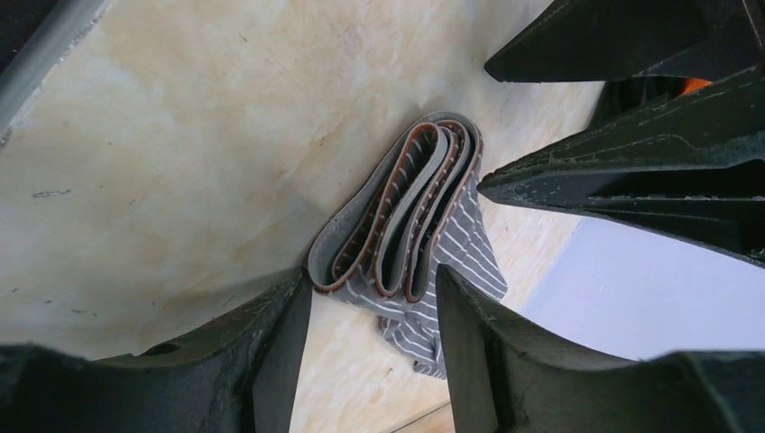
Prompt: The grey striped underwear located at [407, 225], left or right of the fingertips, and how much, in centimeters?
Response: My estimate is 1.2 centimeters right.

